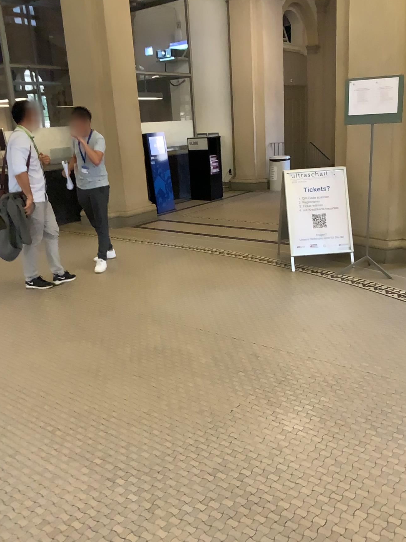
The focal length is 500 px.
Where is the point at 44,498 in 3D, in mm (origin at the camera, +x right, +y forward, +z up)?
(-684, 2155, -983)

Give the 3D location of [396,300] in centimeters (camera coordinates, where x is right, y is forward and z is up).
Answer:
(161, 413, -25)

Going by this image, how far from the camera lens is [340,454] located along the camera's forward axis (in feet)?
7.57

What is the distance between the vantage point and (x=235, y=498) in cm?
208

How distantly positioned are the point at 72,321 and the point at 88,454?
1.81 metres

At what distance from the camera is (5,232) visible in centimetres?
460

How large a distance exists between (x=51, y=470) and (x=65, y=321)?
6.21ft

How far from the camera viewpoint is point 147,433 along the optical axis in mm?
2559

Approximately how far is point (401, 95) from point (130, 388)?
11.4ft

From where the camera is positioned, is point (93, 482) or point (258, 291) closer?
point (93, 482)

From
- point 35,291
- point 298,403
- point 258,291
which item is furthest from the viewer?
point 35,291

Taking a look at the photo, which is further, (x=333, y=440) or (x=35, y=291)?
(x=35, y=291)

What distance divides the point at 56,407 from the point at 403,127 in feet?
12.6

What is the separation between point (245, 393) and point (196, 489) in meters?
0.82

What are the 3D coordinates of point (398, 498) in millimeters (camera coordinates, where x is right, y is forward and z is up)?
(798, 2023, -927)

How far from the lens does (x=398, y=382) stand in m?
2.88

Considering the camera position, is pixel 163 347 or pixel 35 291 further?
pixel 35 291

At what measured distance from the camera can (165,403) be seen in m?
2.83

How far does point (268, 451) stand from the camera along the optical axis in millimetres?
2358

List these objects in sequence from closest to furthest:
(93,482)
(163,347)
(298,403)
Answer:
(93,482) < (298,403) < (163,347)

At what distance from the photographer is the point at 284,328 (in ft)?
12.3

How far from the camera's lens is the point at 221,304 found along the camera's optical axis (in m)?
4.27

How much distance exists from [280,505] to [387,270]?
335 centimetres
